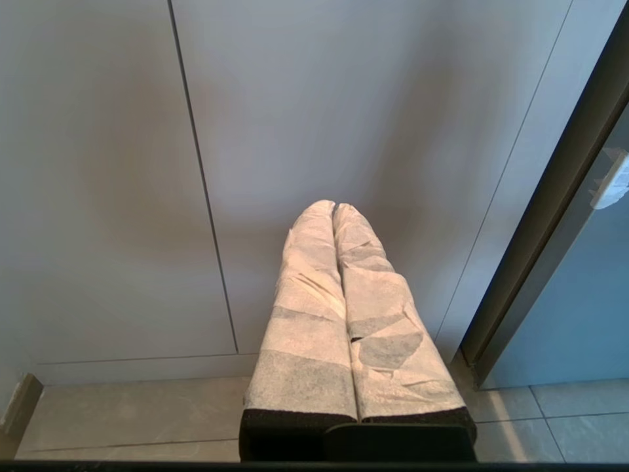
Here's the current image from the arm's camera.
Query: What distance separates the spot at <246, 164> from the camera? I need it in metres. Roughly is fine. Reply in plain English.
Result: From where the picture was taken, the spot at <246, 164> is about 0.60m away.
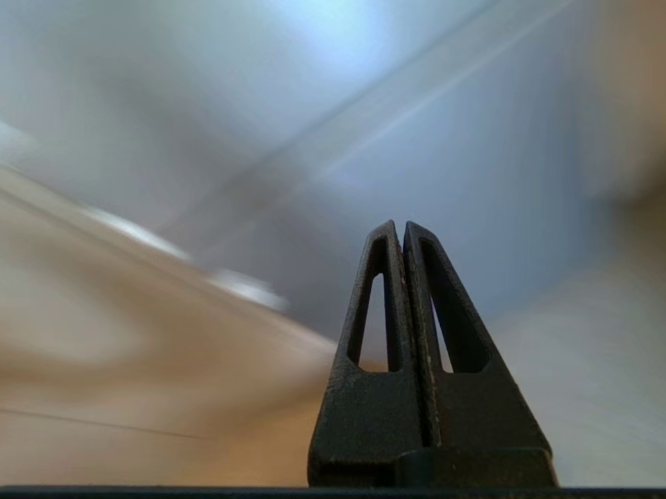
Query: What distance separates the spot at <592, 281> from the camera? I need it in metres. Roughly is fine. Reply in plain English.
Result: From where the picture was taken, the spot at <592, 281> is about 1.04m away.
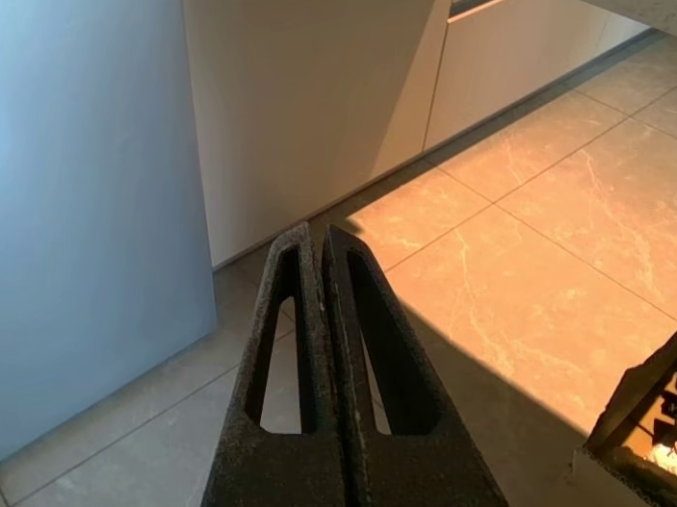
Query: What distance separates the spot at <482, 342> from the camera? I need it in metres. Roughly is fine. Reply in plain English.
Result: From where the picture was taken, the spot at <482, 342> is about 1.20m away.
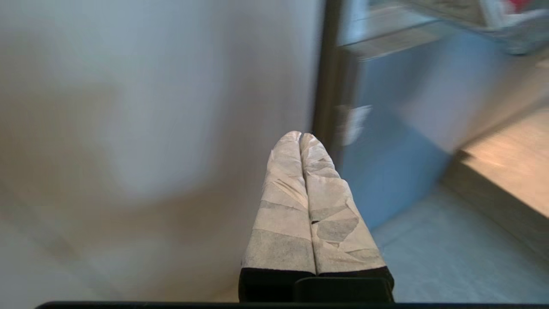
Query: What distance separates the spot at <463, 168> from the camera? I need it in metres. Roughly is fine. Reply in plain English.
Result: From where the picture was taken, the spot at <463, 168> is about 1.30m away.
